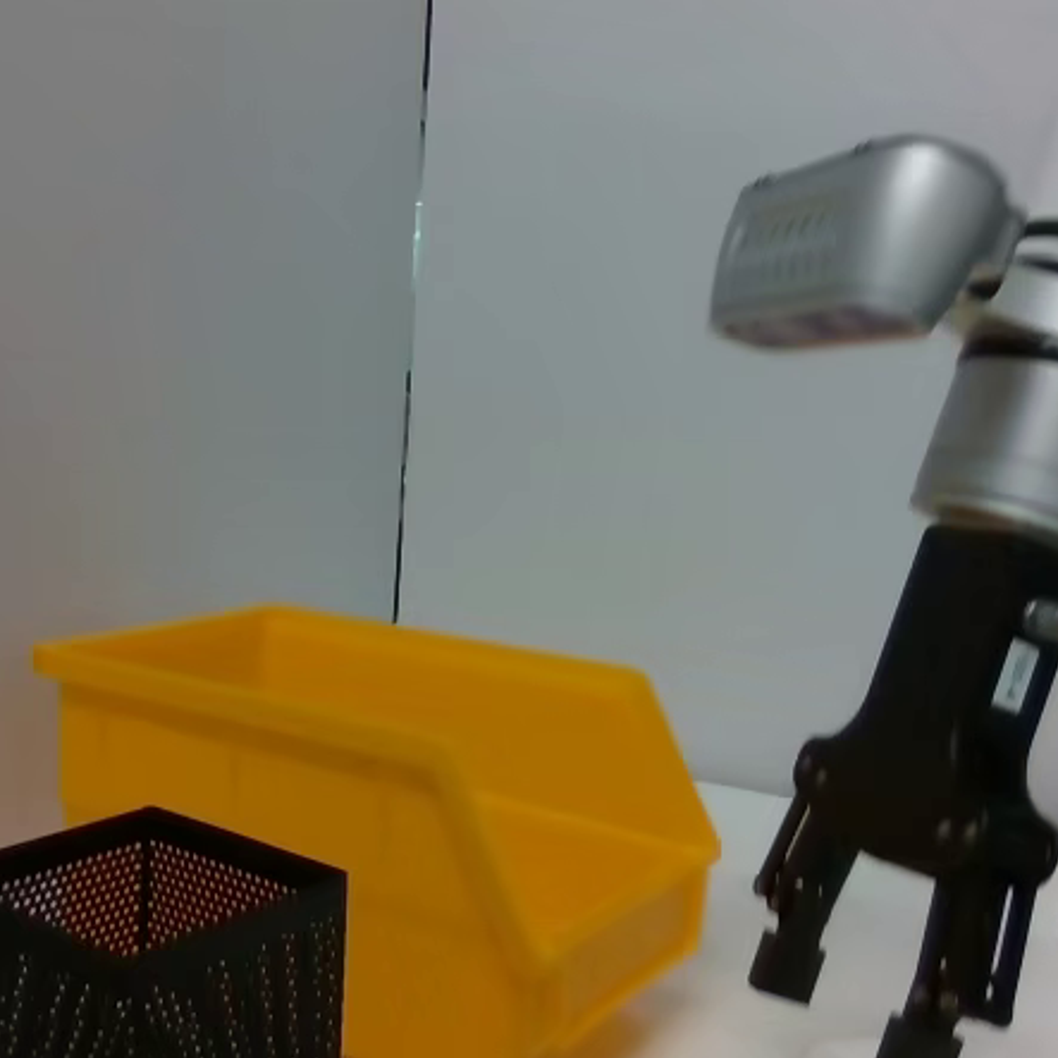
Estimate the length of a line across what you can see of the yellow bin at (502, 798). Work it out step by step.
Physical size: about 23.4 cm
Edges: (62, 793), (701, 909)
Size in pixels = sqrt((701 - 62)^2 + (909 - 793)^2) = 649 px
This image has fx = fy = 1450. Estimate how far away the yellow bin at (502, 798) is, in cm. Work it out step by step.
Distance = focal length * physical size / size in pixels = 1450 * 23.4 / 649 = 52.3 cm
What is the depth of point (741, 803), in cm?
80.4
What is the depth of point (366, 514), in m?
0.864
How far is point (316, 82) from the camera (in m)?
0.765
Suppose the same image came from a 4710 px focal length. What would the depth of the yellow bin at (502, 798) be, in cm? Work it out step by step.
Distance = focal length * physical size / size in pixels = 4710 * 23.4 / 649 = 169.8 cm
